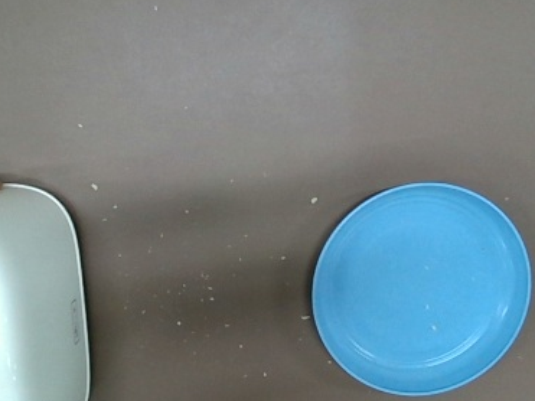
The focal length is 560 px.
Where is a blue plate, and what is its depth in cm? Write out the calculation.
Pixel: (424, 271)
Opposite edges: (313, 289), (529, 289)
Apparent size = 529 − 313 = 216 px
Physical size ≈ 19.7 cm
Distance from the camera = focal length × physical size / apparent size = 560 × 19.7 / 216 = 51.1 cm
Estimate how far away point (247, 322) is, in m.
0.523
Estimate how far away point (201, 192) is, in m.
0.501
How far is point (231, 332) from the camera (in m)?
0.524
